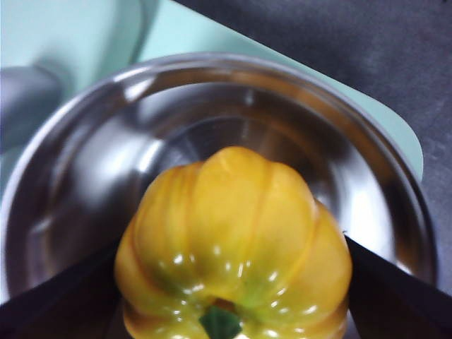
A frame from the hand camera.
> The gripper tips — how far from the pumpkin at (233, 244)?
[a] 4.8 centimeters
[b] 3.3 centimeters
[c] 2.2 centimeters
a
